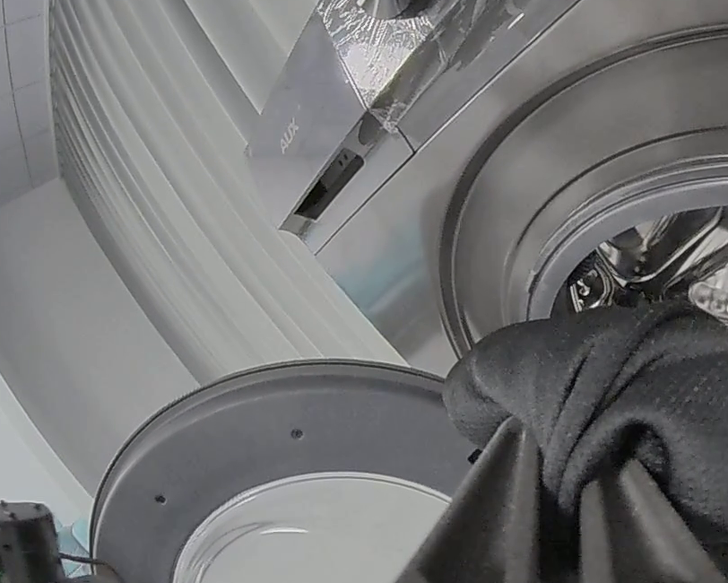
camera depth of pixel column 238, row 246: 1.92 m
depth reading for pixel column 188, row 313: 3.04 m
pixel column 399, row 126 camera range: 0.29 m
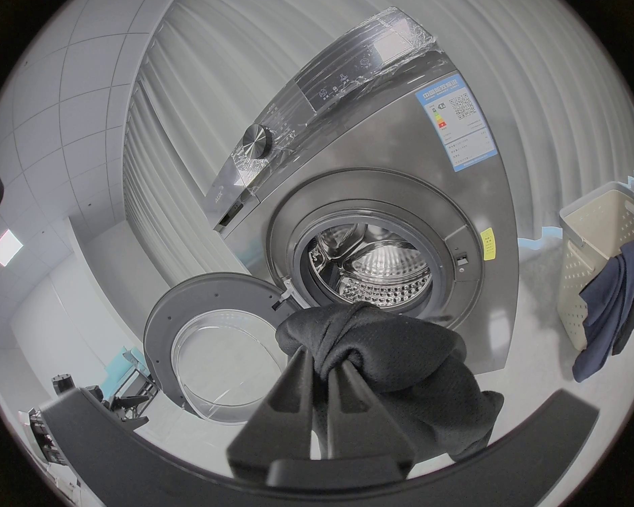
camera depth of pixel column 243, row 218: 0.38 m
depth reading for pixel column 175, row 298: 0.32 m
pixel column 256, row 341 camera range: 0.35 m
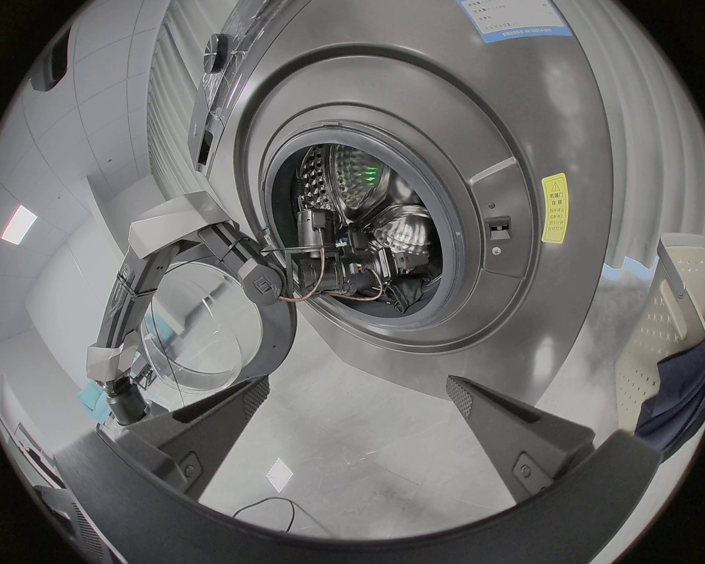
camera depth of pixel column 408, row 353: 0.35 m
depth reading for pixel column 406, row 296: 0.31 m
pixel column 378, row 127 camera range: 0.14 m
